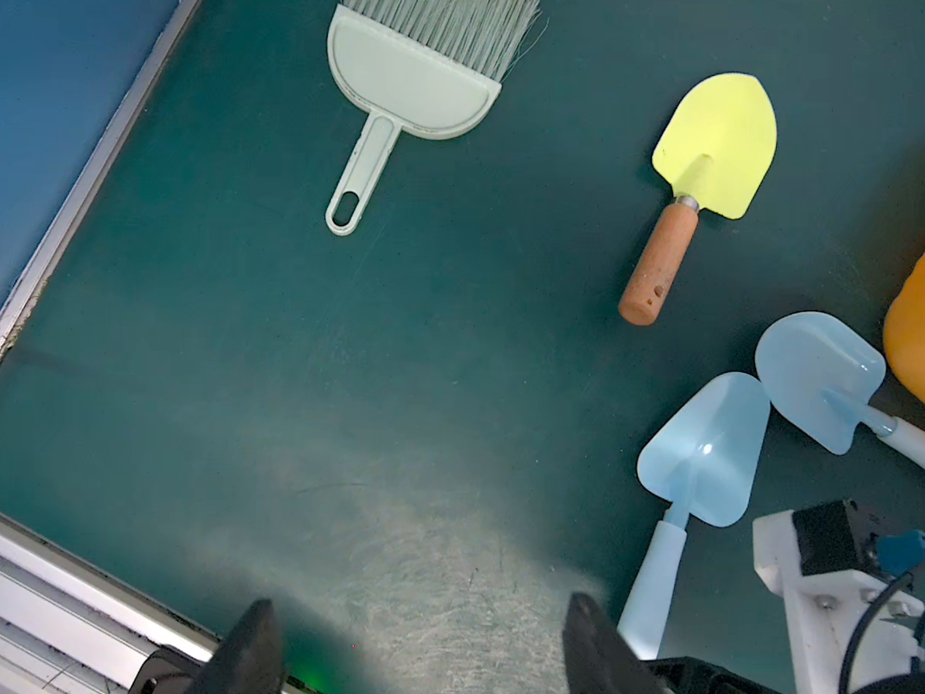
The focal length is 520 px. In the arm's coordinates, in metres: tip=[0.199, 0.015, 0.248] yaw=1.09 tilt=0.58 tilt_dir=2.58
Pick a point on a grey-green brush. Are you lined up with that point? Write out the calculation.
Grey-green brush: at (414, 62)
Where the gripper would land: (403, 424)
Gap right in the picture ≈ 0.007 m
Gap up in the picture ≈ 0.222 m
Picture right, in the arm's axes = (cos(yaw), sin(yaw)) = (cos(1.09), sin(1.09)) = (0.462, 0.887)
Picture up, in the arm's axes = (-sin(yaw), cos(yaw)) = (-0.887, 0.462)
Move = gap right × picture right + gap up × picture up = 0.007 × (0.462, 0.887) + 0.222 × (-0.887, 0.462) = (-0.194, 0.109) m
Target = tip + move = (0.199, 0.015) + (-0.194, 0.109) = (0.005, 0.124) m
Length of the move = √((-0.194)² + 0.109²) = 0.223 m
Lined up (within 0.02 m)? 0.223 ≥ 0.02, so no
